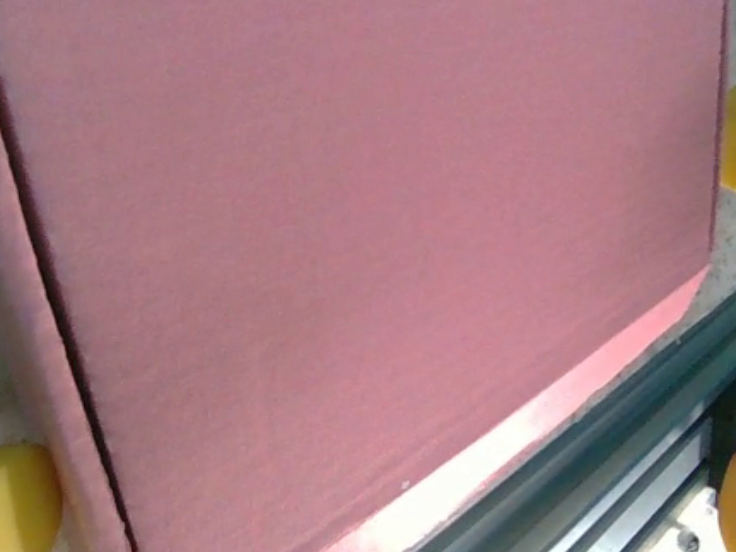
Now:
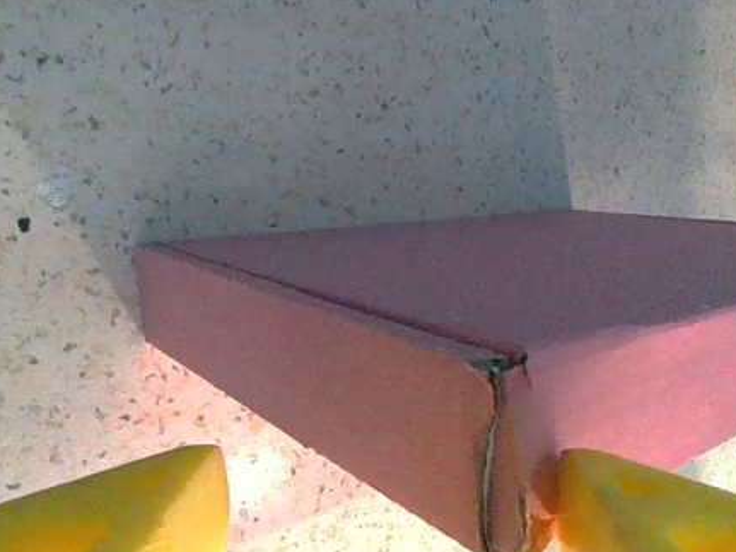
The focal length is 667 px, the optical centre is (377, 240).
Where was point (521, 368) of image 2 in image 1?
moved
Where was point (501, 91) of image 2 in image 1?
out of view
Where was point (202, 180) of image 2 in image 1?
out of view
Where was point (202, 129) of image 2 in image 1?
out of view
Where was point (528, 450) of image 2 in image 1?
moved
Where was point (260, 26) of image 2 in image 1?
out of view
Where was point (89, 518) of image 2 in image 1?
on the gripper
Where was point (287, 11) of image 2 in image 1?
out of view
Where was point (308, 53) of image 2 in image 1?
out of view
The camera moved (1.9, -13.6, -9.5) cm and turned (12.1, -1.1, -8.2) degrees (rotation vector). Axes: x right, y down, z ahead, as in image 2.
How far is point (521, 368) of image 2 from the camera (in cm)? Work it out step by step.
Same point in image 1: it moved, so can't triangulate
Depth by eye ≈ 8.7 cm
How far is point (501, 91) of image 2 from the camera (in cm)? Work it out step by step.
Same point in image 1: out of view, so can't triangulate
Depth by eye ≈ 26.7 cm
